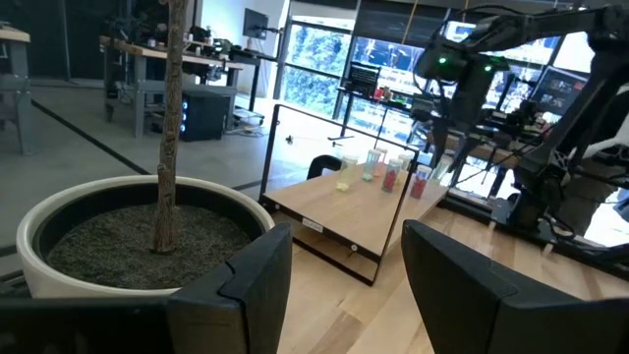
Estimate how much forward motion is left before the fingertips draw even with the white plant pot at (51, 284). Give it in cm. 1.2 centimetres
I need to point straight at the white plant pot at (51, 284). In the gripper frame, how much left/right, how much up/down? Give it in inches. 4.8 inches to the left; 1.2 inches down
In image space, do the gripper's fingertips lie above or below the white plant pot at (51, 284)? above
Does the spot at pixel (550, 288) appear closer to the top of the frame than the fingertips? no
